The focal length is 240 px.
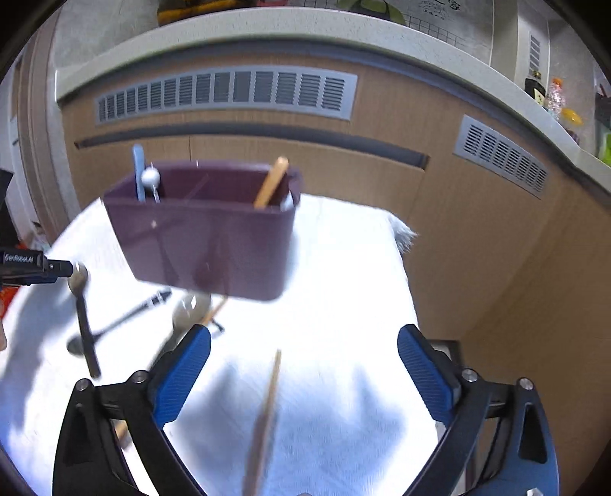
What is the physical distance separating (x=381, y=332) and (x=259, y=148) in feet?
1.05

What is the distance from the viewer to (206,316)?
0.19 meters

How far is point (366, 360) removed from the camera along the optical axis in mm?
178

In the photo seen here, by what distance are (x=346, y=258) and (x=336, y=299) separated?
6.5 centimetres

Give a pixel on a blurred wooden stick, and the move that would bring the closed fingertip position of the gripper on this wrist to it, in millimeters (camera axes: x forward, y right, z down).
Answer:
(267, 412), offset (9, -27, 71)

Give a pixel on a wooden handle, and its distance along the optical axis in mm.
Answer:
(271, 187), 193 mm

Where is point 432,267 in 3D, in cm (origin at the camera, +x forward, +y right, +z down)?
(45.0, 27.1, 1.9)

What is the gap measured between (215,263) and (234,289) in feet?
0.11

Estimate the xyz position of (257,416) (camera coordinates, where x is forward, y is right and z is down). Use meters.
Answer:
(0.135, -0.033, 0.110)

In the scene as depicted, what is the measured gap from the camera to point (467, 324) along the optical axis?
56.8 centimetres

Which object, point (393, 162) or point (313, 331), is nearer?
point (313, 331)

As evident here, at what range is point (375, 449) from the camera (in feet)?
0.40

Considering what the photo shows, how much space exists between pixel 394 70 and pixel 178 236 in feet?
1.13

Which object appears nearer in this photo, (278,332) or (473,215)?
(278,332)

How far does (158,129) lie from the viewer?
32.8cm

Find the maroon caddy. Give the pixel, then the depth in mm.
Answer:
(206, 244), 167 mm

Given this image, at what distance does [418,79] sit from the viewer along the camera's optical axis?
23.7 centimetres

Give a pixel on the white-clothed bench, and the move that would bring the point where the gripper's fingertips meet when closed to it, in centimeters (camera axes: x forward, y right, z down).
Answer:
(344, 275), offset (12.2, 4.1, -1.9)

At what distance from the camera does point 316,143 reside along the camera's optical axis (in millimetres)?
335

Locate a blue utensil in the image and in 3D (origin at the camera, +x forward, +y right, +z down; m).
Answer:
(138, 168), at (0.177, -0.165, -0.090)

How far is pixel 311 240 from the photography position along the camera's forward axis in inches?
11.41

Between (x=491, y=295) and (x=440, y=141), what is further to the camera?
(x=491, y=295)
